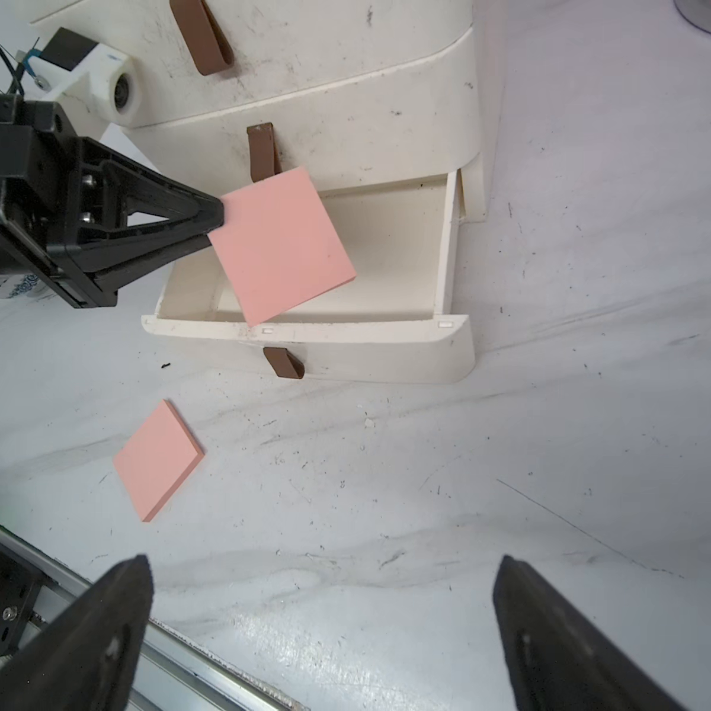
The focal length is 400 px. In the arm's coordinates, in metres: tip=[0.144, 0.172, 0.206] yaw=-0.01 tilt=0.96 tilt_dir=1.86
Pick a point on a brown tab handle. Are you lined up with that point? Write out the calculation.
Brown tab handle: at (208, 48)
Spot straight below the gripper: (439, 566)
Gap right in the image ≈ -0.071 m
Gap up in the image ≈ 0.247 m
Image right, in the arm's axes = (cos(yaw), sin(yaw)) = (cos(-0.01), sin(-0.01)) = (1.000, -0.010)
Image up, in the arm's axes = (-sin(yaw), cos(yaw)) = (0.010, 1.000)
Move = gap right × image right + gap up × image up = -0.071 × (1.000, -0.010) + 0.247 × (0.010, 1.000) = (-0.069, 0.248) m
Target = tip + move = (0.144, 0.172) + (-0.069, 0.248) = (0.075, 0.420) m
Length of the move = √((-0.069)² + 0.248²) = 0.257 m
Lined up (within 0.02 m)? 0.257 ≥ 0.02, so no
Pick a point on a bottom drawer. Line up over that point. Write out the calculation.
Bottom drawer: at (378, 329)
Spot straight below the gripper: (439, 566)
Gap right in the image ≈ -0.012 m
Gap up in the image ≈ 0.126 m
Image right, in the arm's axes = (cos(yaw), sin(yaw)) = (cos(-0.01), sin(-0.01)) = (1.000, -0.010)
Image up, in the arm's axes = (-sin(yaw), cos(yaw)) = (0.010, 1.000)
Move = gap right × image right + gap up × image up = -0.012 × (1.000, -0.010) + 0.126 × (0.010, 1.000) = (-0.011, 0.126) m
Target = tip + move = (0.144, 0.172) + (-0.011, 0.126) = (0.133, 0.298) m
Length of the move = √((-0.011)² + 0.126²) = 0.126 m
Lined up before the move (within 0.02 m)? 0.126 ≥ 0.02, so no
